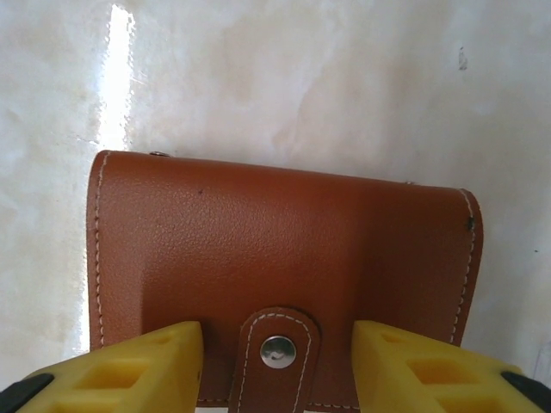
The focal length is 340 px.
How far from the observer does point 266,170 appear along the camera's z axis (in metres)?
0.095

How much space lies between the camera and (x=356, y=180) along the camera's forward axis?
0.097 meters

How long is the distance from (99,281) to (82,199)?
3.3cm

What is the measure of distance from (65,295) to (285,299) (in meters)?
0.075

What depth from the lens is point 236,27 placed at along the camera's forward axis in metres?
0.105

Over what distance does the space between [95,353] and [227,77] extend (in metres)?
0.084

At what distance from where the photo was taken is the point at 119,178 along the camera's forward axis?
0.088 m

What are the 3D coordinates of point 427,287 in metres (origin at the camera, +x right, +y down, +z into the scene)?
(0.042, 0.022, 0.094)

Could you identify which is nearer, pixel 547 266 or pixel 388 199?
pixel 388 199

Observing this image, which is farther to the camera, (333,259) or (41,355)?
(41,355)

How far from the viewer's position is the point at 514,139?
11.6 centimetres

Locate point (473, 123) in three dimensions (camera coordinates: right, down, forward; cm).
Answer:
(6.7, -2.9, 11.4)

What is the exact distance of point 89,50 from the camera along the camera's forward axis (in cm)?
10.3

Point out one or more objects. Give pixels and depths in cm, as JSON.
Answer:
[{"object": "silver snap", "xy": [277, 351], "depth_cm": 9.0}, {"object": "card holder", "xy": [284, 249], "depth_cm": 8.9}]

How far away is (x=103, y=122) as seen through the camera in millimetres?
106

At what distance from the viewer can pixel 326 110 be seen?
11.0 centimetres

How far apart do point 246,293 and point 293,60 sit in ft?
0.240

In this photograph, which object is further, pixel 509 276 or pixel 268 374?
pixel 509 276
